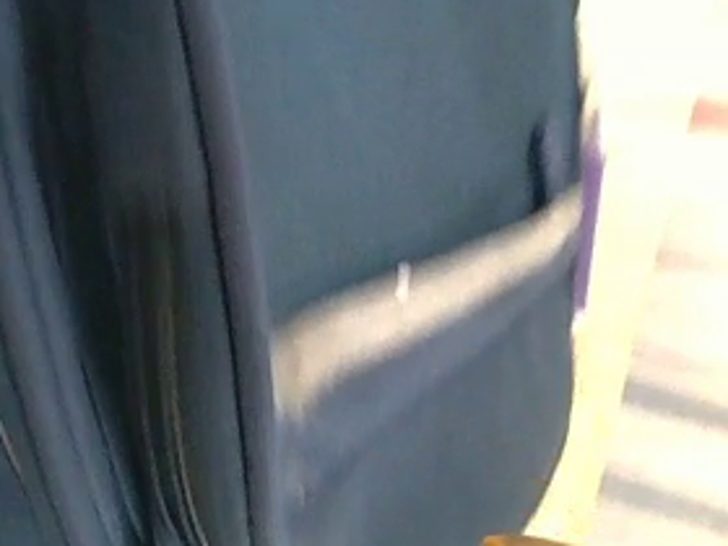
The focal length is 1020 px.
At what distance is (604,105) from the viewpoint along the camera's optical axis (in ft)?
2.016

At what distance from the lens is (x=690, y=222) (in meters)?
0.829

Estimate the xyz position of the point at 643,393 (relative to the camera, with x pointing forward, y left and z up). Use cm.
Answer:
(83.0, -20.9, -9.1)

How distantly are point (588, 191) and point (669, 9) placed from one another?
15.1cm

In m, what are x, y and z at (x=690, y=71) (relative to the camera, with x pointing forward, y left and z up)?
(0.754, -0.225, 0.142)

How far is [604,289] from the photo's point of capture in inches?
27.13

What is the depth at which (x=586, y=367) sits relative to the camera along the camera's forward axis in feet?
2.262

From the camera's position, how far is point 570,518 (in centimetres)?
73.3

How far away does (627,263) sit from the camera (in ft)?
2.369

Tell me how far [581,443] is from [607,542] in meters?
0.154

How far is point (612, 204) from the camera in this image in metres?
0.662

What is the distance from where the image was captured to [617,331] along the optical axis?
2.398ft

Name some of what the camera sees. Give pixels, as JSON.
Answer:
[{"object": "bag", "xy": [344, 120]}]
